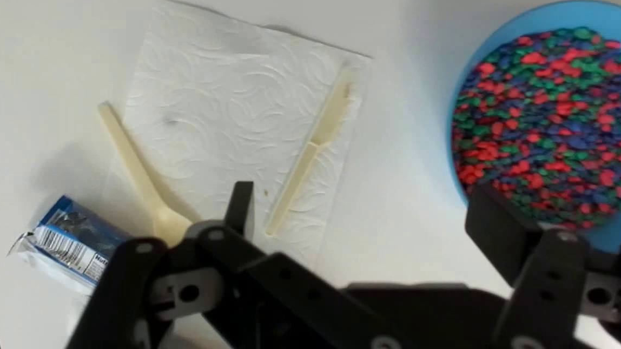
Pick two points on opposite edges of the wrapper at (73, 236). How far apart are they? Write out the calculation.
Physical size ~ 6.0 cm
Edges: (49, 275), (90, 211)
Apparent size = sqrt((90 - 49)**2 + (275 - 211)**2) = 76 px
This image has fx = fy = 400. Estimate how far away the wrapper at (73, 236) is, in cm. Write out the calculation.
Depth = focal length * physical size / apparent size = 400 * 6.0 / 76 = 31.6 cm
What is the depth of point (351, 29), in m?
0.319
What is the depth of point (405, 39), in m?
0.321
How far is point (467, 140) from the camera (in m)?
0.290
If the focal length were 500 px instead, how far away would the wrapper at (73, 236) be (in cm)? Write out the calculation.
Depth = focal length * physical size / apparent size = 500 * 6.0 / 76 = 39.5 cm
